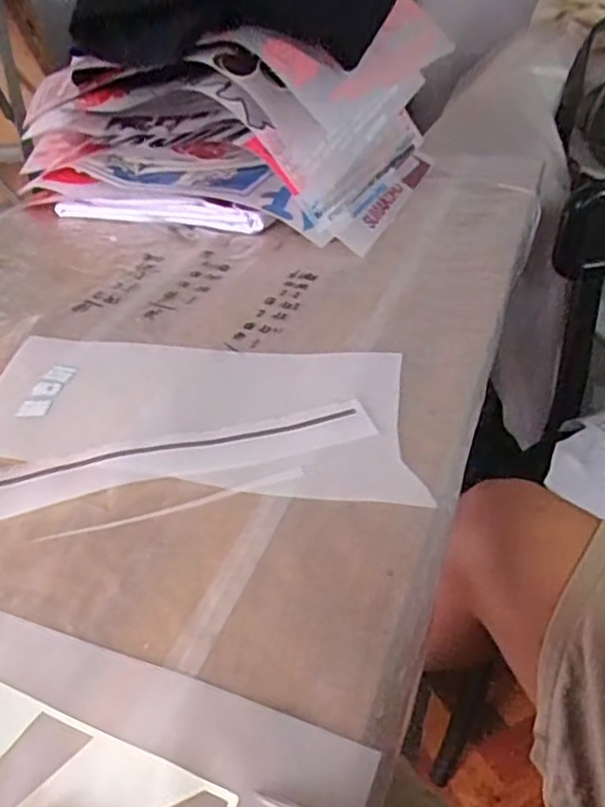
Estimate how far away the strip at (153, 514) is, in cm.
35.3
